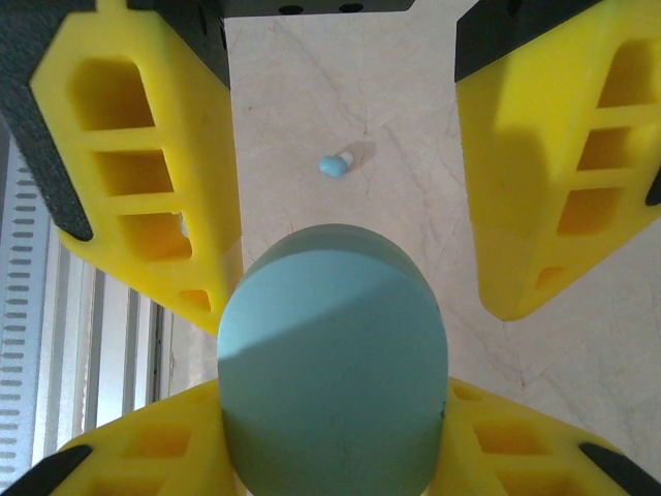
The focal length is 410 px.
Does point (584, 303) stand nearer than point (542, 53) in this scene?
No

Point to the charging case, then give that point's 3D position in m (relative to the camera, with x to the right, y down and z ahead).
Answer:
(331, 362), at (0.001, 0.018, 0.066)

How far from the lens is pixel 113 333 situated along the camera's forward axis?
0.33m

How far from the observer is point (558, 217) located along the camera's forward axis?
0.07 meters

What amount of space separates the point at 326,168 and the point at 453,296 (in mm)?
143

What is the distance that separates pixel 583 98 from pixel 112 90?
0.236 feet

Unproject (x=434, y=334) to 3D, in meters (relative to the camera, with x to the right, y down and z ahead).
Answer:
(0.017, 0.014, 0.065)

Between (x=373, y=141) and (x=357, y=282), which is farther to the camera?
(x=373, y=141)

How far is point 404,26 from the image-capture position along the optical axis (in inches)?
13.50

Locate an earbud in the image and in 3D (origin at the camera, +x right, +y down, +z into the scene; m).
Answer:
(333, 164), at (0.006, -0.067, 0.322)

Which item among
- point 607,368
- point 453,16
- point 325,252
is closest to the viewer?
point 325,252

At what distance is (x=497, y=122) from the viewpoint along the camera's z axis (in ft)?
0.28

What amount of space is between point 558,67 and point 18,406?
1.361 ft

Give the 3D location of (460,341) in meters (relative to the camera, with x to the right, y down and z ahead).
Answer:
(0.106, 0.073, 0.319)

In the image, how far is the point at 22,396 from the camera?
1.062 ft

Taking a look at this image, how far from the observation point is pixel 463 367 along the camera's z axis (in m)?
0.32

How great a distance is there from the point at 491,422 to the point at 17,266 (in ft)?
1.28

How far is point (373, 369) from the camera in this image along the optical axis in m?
0.07

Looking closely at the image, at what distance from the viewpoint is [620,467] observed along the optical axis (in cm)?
5.6
